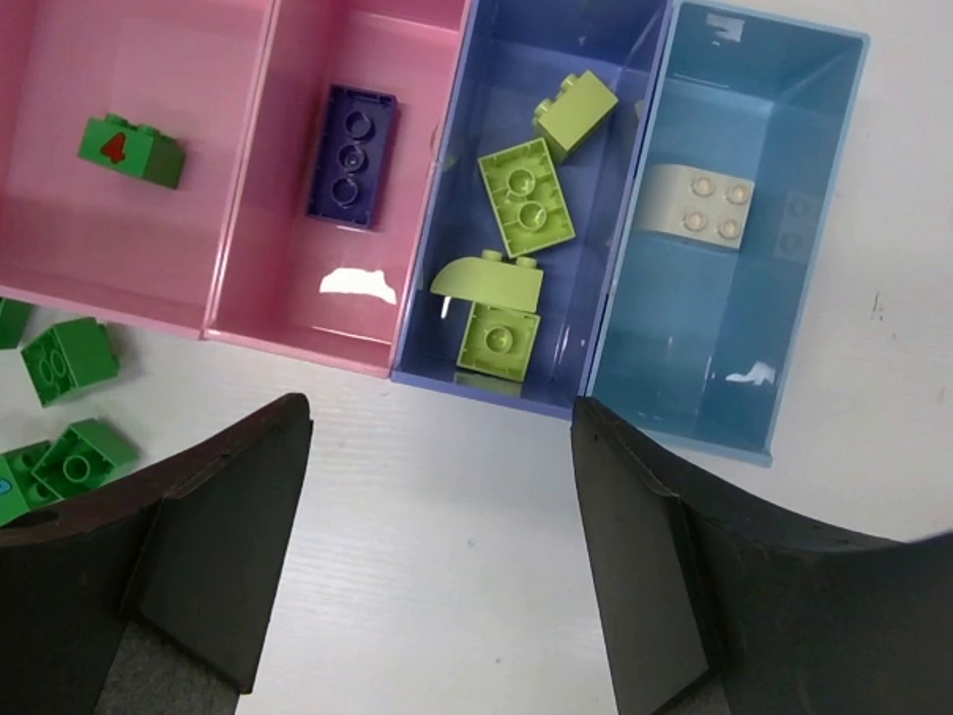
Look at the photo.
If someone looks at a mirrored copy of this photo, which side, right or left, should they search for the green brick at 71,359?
right
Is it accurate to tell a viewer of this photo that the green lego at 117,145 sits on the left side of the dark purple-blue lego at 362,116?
yes
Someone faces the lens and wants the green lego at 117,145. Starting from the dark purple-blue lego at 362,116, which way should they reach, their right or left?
right
